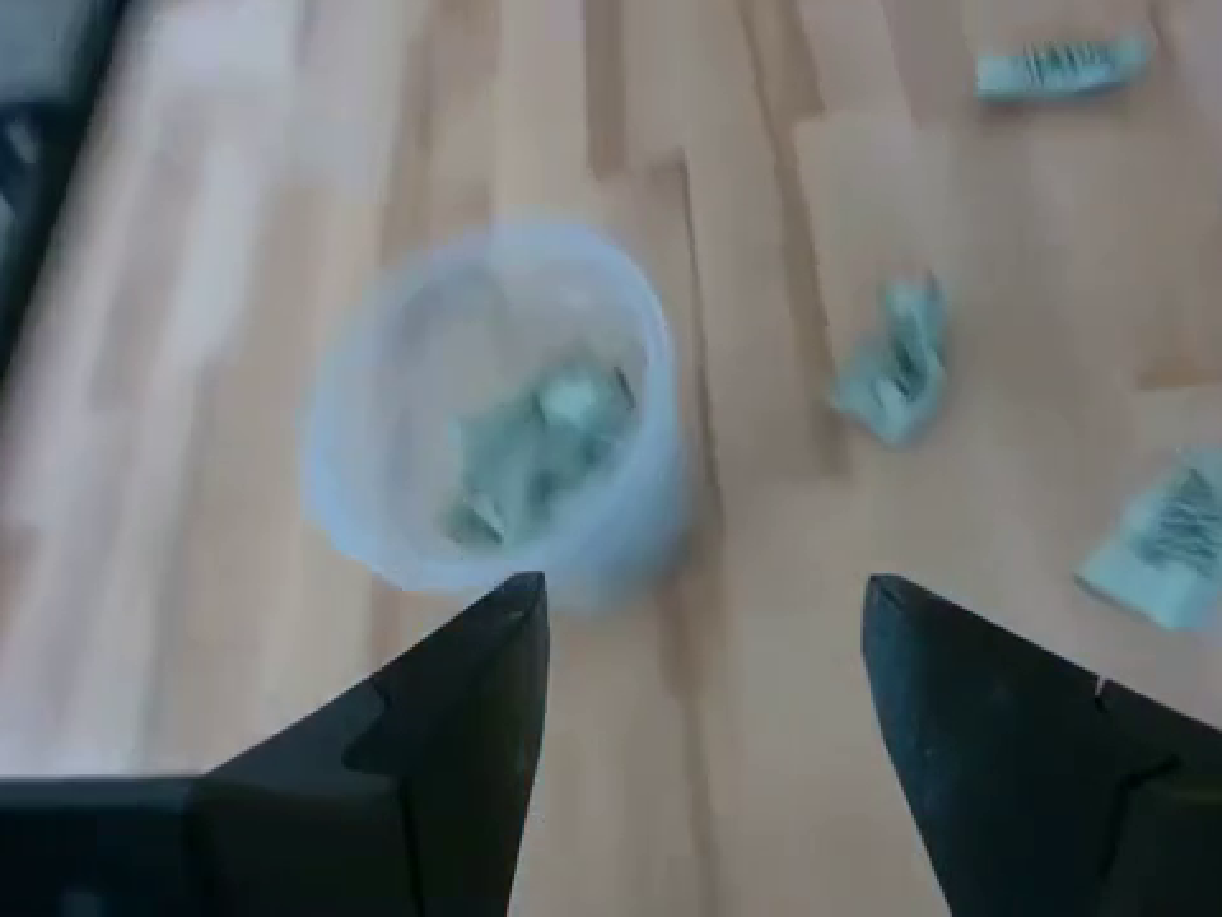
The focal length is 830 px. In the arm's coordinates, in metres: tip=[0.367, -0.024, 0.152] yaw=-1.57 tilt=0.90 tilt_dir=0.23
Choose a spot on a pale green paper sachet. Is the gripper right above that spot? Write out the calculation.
Pale green paper sachet: at (889, 385)
Spot straight below the gripper: (816, 779)
Gap right in the image ~ 0.037 m
Gap up in the image ~ 0.115 m
Image right, in the arm's axes = (cos(yaw), sin(yaw)) = (cos(-1.57), sin(-1.57)) = (0.001, -1.000)
Image up, in the arm's axes = (-sin(yaw), cos(yaw)) = (1.000, 0.001)
Move = gap right * image right + gap up * image up = 0.037 * (0.001, -1.000) + 0.115 * (1.000, 0.001) = (0.115, -0.037) m
New position = tip + move = (0.367, -0.024) + (0.115, -0.037) = (0.482, -0.061) m
Distance to move = sqrt(0.115**2 + (-0.037)**2) = 0.121 m
Lined up (within 0.02 m)? 0.121 >= 0.02, so no
